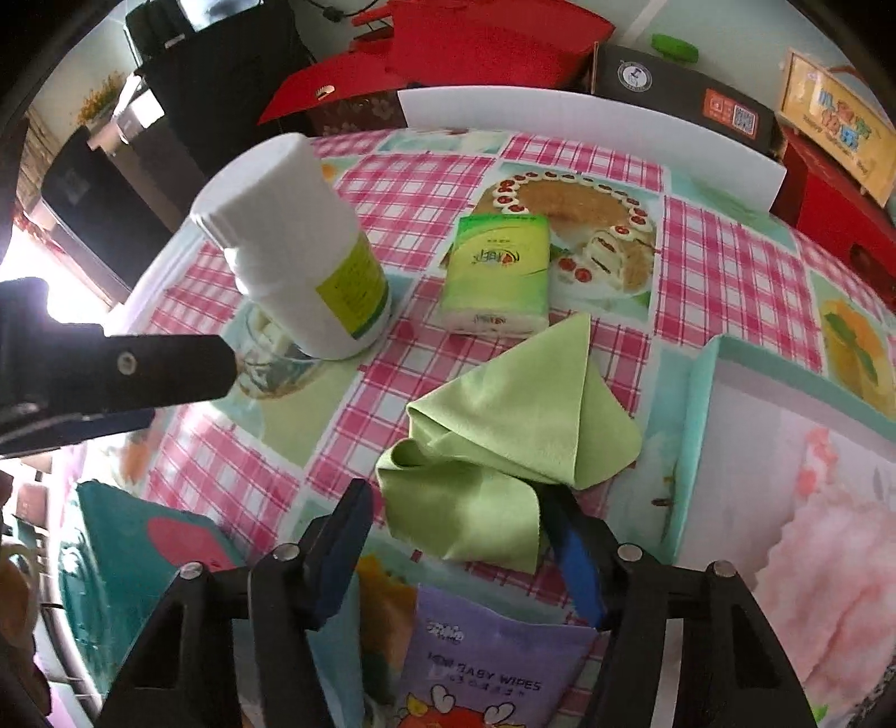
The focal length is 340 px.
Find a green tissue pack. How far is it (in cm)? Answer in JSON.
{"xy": [496, 275], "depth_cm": 14.3}
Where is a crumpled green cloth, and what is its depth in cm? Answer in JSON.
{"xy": [504, 442], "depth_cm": 11.3}
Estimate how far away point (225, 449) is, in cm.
15.9
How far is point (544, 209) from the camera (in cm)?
18.6
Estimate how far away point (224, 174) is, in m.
0.090
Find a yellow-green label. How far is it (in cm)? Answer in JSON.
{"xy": [355, 288], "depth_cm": 13.4}
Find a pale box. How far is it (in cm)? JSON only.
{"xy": [695, 425], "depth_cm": 10.2}
